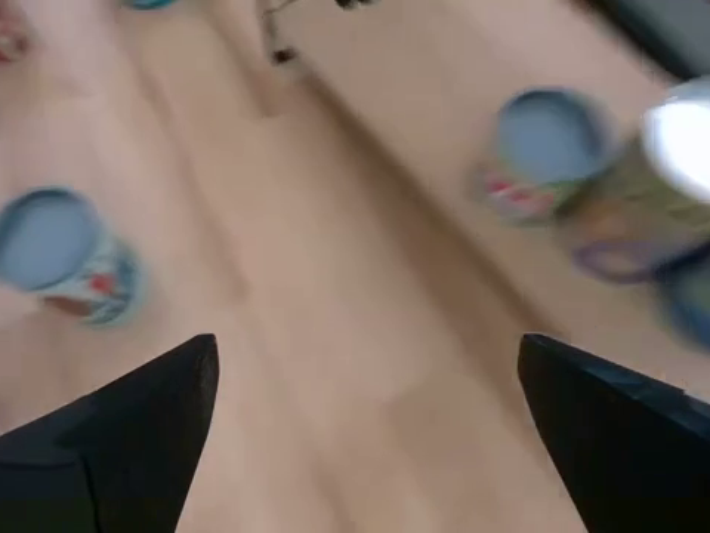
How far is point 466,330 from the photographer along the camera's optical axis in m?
0.334

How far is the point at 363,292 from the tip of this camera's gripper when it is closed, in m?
0.233

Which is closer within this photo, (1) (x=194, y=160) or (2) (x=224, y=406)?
(2) (x=224, y=406)

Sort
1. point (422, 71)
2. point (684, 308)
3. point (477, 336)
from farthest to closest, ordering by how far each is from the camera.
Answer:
point (422, 71) → point (477, 336) → point (684, 308)

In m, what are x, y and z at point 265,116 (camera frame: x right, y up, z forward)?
(-0.075, 0.125, 0.398)

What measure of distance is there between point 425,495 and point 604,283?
0.561 ft

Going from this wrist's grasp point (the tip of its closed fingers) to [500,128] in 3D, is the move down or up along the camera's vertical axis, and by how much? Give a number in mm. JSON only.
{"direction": "up", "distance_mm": 97}

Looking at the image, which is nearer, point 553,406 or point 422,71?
point 553,406

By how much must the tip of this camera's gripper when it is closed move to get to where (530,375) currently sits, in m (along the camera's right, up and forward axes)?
(0.032, -0.004, -0.004)

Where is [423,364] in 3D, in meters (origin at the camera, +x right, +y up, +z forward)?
(0.046, -0.066, 0.325)

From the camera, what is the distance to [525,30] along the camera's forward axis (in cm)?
38.4

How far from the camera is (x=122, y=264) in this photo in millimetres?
298

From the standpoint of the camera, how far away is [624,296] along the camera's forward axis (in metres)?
0.301

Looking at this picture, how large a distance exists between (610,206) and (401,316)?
14.4 cm

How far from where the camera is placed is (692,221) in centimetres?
22.8

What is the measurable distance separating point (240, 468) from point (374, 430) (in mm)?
88

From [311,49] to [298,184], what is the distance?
103 mm

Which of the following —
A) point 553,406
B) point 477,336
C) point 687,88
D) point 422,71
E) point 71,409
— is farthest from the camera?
point 422,71

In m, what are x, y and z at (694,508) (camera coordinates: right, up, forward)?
(0.045, -0.032, 0.065)

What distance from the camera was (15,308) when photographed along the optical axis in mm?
329

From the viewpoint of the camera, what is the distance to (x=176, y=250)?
0.350 metres

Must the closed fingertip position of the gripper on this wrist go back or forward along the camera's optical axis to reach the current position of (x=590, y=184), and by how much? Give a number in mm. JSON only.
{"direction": "forward", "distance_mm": 166}

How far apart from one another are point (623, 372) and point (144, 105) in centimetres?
41.6

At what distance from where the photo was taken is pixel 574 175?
268 mm

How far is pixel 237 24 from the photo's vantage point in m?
0.437

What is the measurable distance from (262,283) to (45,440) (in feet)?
0.934

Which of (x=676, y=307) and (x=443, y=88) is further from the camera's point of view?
(x=443, y=88)
